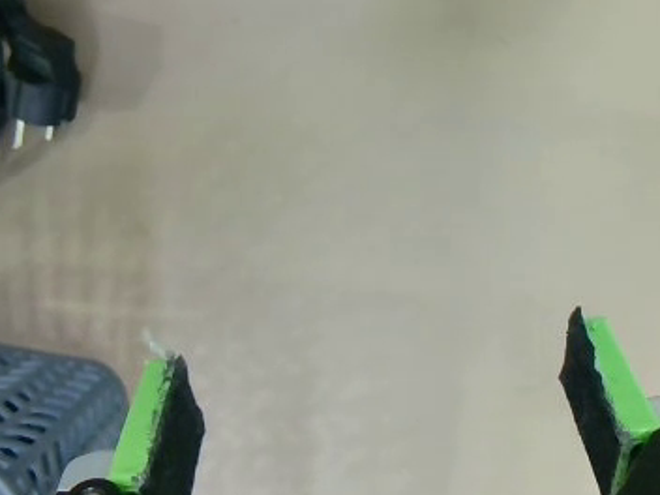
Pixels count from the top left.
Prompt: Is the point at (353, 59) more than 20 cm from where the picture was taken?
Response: yes

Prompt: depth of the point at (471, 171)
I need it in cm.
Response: About 29.4 cm.

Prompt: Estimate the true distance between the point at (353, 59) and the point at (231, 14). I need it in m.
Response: It comes to 0.059 m.

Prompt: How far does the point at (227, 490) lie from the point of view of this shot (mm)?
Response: Close to 339 mm.

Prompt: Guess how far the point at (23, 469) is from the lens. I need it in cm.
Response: Its depth is about 22.3 cm.

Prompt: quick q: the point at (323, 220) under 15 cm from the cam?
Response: no

